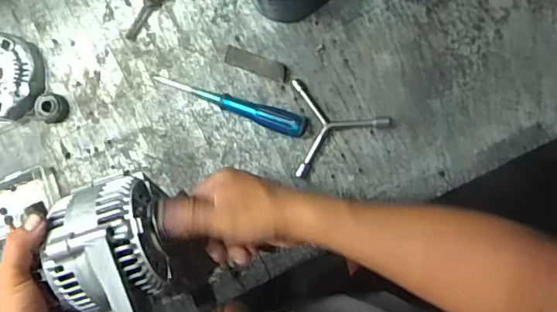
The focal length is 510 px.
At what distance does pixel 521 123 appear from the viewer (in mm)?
608

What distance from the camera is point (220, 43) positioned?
64.9cm

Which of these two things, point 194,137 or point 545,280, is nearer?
point 545,280

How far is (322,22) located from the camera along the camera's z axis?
25.15 inches

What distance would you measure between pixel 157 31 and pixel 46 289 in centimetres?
34.5

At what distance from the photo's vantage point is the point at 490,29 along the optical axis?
2.029ft

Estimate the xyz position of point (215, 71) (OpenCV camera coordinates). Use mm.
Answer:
(-80, -108, 646)

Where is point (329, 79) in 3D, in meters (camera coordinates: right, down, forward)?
(0.063, -0.095, 0.629)

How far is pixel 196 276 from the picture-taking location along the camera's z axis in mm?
625

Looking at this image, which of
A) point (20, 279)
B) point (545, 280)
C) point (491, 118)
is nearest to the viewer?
point (545, 280)

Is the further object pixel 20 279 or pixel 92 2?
pixel 92 2

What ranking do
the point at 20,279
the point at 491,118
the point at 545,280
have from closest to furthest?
the point at 545,280 < the point at 20,279 < the point at 491,118

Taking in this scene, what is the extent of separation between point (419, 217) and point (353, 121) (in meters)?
0.203

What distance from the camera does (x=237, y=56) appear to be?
64.5cm

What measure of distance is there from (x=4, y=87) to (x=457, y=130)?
564 millimetres

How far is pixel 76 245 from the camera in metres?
0.456

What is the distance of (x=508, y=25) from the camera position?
617 millimetres

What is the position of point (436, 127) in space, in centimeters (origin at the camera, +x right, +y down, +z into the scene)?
(19.2, -3.5, 61.8)

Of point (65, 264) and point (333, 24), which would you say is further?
point (333, 24)

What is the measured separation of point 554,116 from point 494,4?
0.153 m

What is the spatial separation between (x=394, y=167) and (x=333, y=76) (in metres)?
0.136

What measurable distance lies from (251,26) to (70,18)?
242 millimetres

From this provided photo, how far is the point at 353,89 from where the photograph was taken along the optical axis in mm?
628
